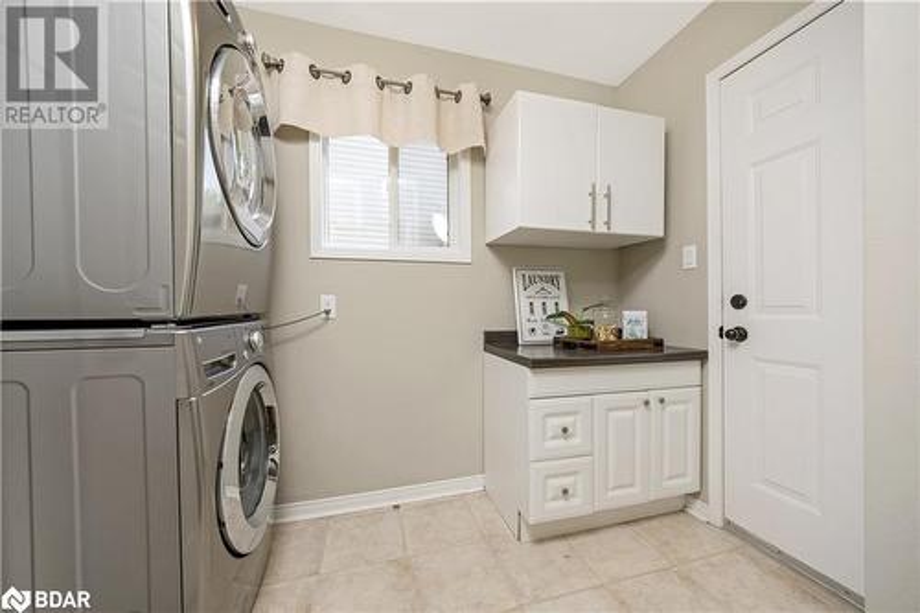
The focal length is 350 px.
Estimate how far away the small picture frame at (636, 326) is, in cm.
178.5
